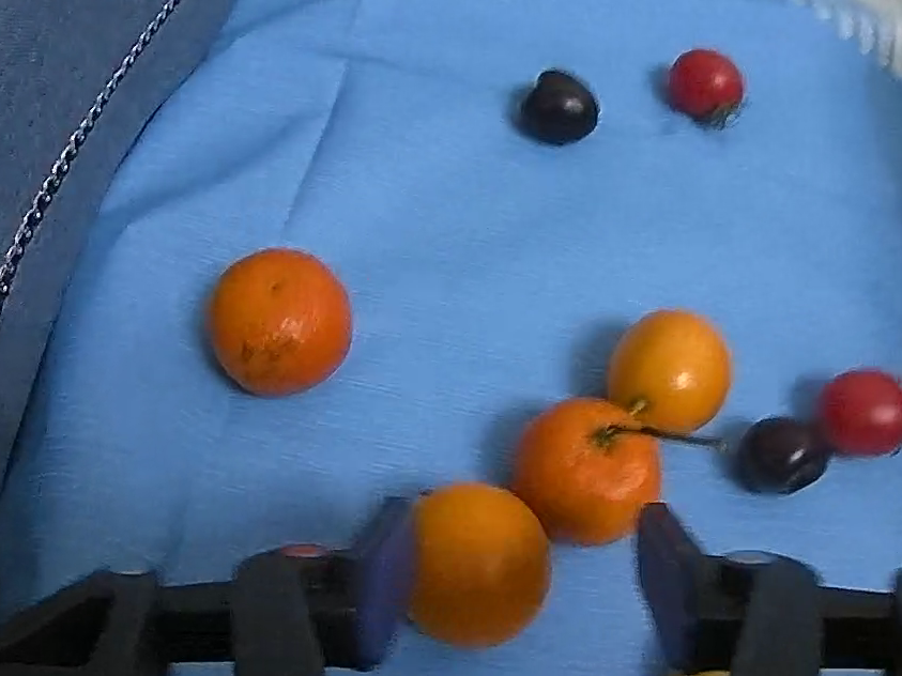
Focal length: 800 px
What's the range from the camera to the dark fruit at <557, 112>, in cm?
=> 28.5 centimeters
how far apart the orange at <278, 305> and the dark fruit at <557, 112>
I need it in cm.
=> 13.8 centimeters
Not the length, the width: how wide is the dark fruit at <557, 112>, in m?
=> 0.027 meters
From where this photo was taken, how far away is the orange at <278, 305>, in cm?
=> 19.5 centimeters
